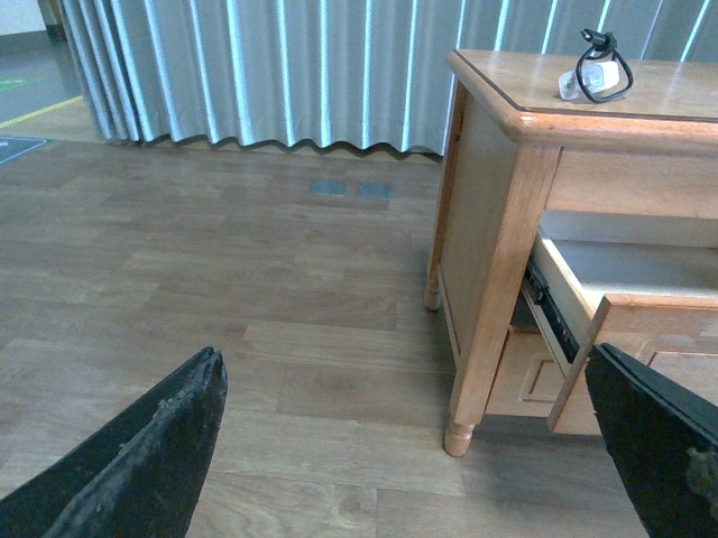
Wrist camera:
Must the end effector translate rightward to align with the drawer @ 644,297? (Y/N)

Y

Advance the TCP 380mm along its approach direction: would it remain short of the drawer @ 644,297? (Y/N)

N

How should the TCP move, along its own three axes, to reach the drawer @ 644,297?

right by 191mm, down by 103mm, forward by 184mm

